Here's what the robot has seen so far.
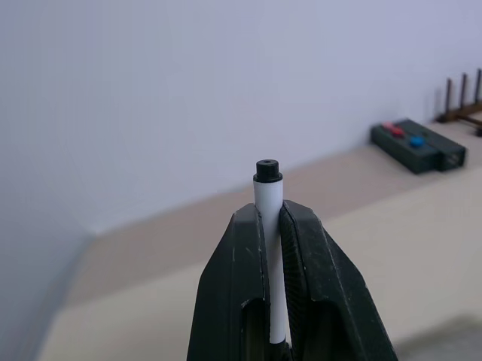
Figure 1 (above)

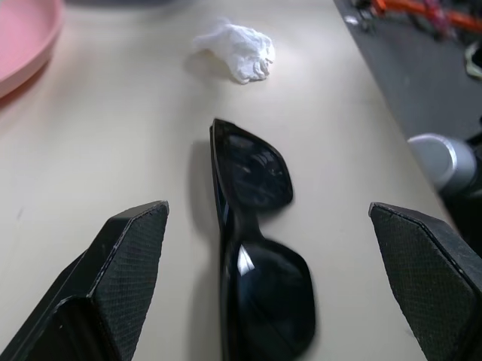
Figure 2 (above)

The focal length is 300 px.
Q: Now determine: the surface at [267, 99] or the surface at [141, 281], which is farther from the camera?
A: The surface at [267, 99]
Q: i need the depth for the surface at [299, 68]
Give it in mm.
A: 255 millimetres
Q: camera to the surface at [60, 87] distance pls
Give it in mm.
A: 206 millimetres
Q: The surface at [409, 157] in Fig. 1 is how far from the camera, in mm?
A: 518 millimetres
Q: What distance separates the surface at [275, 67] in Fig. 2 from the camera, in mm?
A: 251 millimetres
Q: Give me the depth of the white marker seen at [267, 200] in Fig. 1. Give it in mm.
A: 92 millimetres
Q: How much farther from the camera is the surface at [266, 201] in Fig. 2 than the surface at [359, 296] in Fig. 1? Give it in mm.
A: 109 millimetres
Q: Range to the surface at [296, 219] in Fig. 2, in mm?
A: 179 millimetres
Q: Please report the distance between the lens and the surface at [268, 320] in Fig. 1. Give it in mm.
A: 64 millimetres
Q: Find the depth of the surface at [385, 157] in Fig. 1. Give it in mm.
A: 572 millimetres
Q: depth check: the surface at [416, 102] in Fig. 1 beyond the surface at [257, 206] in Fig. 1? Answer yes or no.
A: Yes
